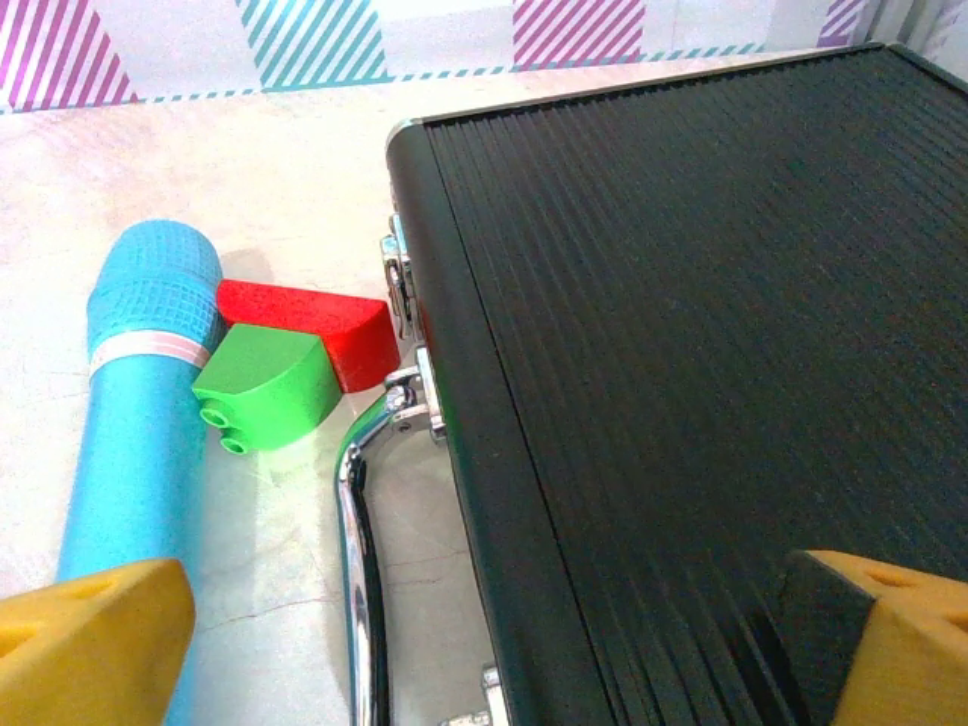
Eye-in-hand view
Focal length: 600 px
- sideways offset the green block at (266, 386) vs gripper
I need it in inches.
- Looks like 3 in left.
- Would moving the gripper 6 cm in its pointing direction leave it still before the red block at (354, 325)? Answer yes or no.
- yes
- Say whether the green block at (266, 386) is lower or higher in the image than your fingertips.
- In the image, the green block at (266, 386) appears higher than the fingertips.
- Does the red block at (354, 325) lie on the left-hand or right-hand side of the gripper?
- The answer is left.
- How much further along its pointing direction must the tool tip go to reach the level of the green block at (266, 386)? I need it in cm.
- 9 cm from the fingertips.
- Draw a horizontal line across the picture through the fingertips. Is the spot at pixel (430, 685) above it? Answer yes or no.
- No.
